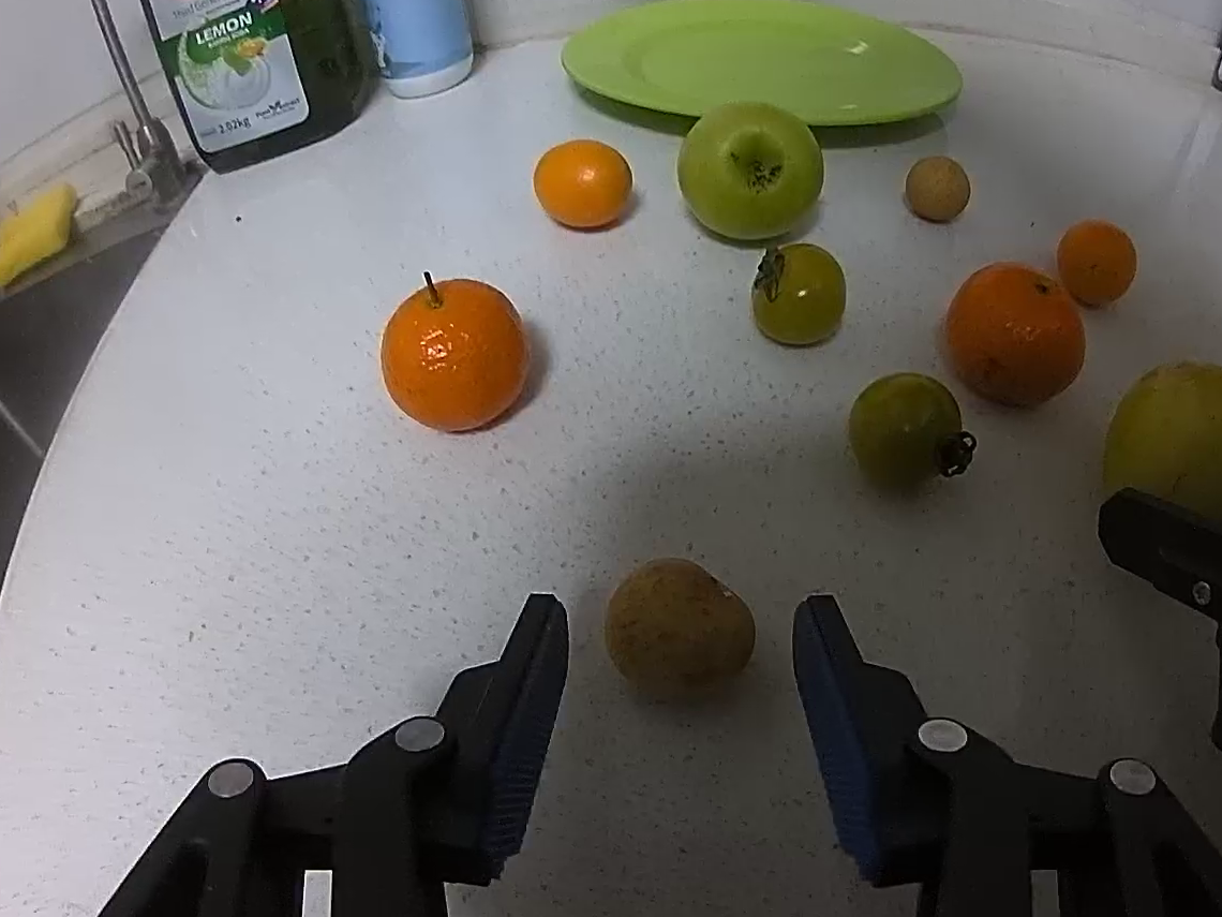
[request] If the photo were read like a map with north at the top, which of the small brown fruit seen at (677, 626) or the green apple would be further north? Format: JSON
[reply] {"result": "the green apple"}
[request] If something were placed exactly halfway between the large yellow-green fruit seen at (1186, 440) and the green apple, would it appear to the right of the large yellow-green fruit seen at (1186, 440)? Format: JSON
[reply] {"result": "no"}
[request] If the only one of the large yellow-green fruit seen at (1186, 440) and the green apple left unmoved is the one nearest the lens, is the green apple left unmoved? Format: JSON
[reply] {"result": "no"}
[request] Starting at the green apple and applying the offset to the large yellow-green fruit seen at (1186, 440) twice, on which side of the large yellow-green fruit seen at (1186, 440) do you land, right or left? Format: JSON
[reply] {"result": "right"}
